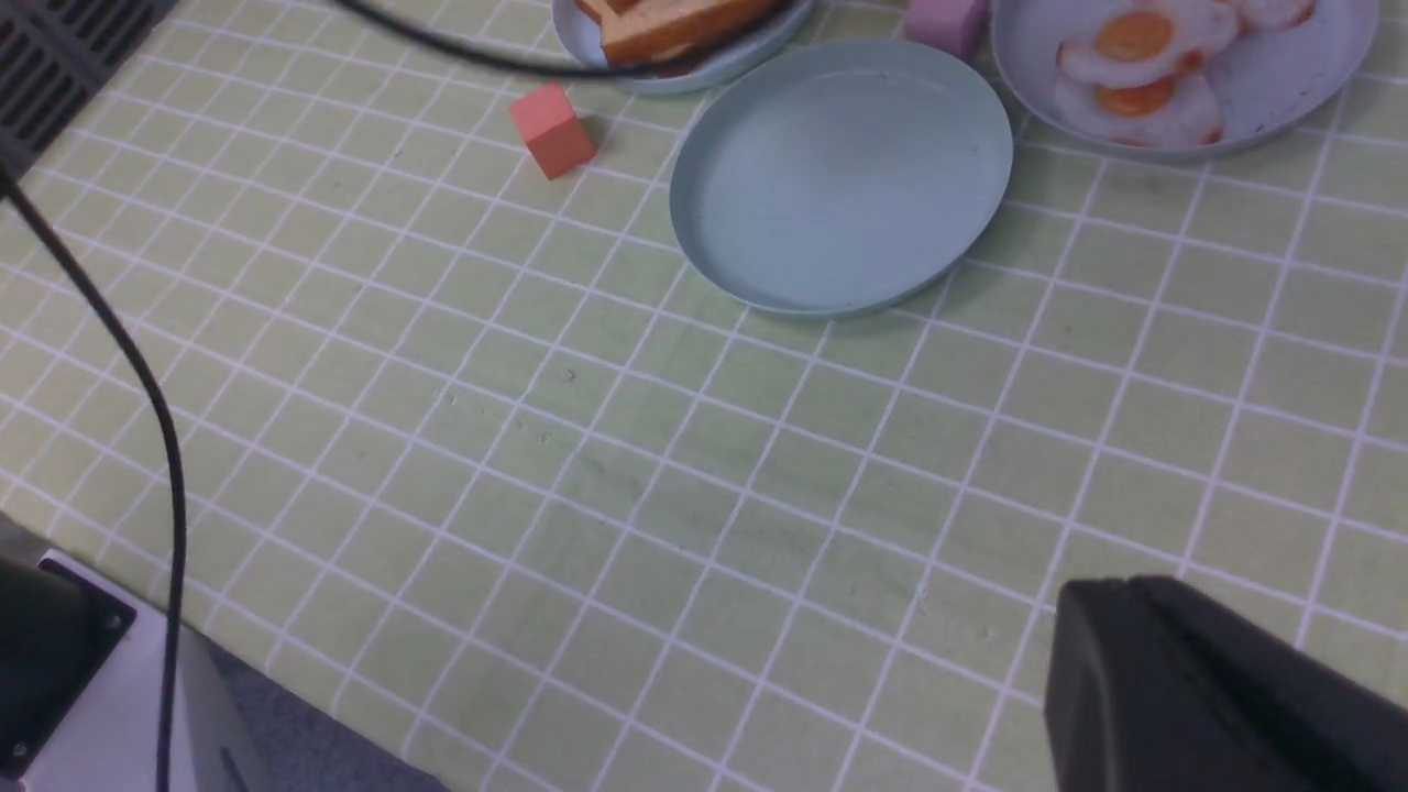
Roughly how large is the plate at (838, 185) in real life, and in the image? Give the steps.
Actual span: about 18.1 cm
Edge pixels: (726, 290), (957, 59)
Span in pixels = sqrt((957 - 726)^2 + (290 - 59)^2) = 327 px
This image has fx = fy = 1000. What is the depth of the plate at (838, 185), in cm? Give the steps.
Depth = focal length * actual span / span in pixels = 1000 * 18.1 / 327 = 55.4 cm
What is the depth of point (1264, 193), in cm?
48.7
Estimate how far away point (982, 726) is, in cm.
41.1
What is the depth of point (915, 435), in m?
0.478
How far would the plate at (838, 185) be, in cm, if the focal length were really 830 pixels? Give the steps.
Depth = focal length * actual span / span in pixels = 830 * 18.1 / 327 = 45.9 cm
